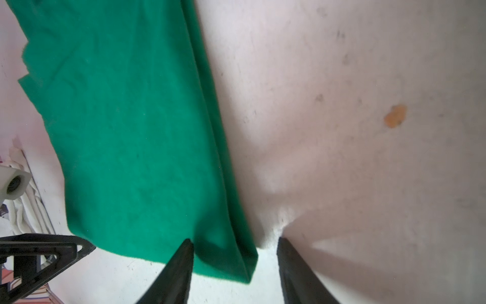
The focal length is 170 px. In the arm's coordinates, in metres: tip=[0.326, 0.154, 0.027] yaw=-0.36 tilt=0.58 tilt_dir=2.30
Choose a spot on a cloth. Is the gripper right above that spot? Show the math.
Cloth: pixel (119, 87)
Where the gripper would land: (238, 238)
Offset right in the picture ≈ -0.078 m
Offset up in the picture ≈ 0.084 m
Picture right, in the arm's axes = (cos(yaw), sin(yaw)) = (cos(-0.36), sin(-0.36)) = (0.936, -0.352)
Picture up, in the arm's axes = (-sin(yaw), cos(yaw)) = (0.352, 0.936)
Move = offset right × picture right + offset up × picture up = -0.078 × (0.936, -0.352) + 0.084 × (0.352, 0.936) = (-0.043, 0.106) m
Target = tip + move = (0.326, 0.154) + (-0.043, 0.106) = (0.283, 0.260) m
Length of the move = √((-0.043)² + 0.106²) = 0.114 m
Lined up (within 0.02 m)? 0.114 ≥ 0.02, so no
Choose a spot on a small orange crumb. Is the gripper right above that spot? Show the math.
Small orange crumb: pixel (393, 119)
Where the gripper would land: (238, 238)
Offset right in the picture ≈ 0.062 m
Offset up in the picture ≈ 0.066 m
Picture right, in the arm's axes = (cos(yaw), sin(yaw)) = (cos(-0.36), sin(-0.36)) = (0.936, -0.352)
Picture up, in the arm's axes = (-sin(yaw), cos(yaw)) = (0.352, 0.936)
Move = offset right × picture right + offset up × picture up = 0.062 × (0.936, -0.352) + 0.066 × (0.352, 0.936) = (0.081, 0.040) m
Target = tip + move = (0.326, 0.154) + (0.081, 0.040) = (0.407, 0.194) m
Length of the move = √(0.081² + 0.040²) = 0.090 m
Lined up (within 0.02 m)? 0.090 ≥ 0.02, so no
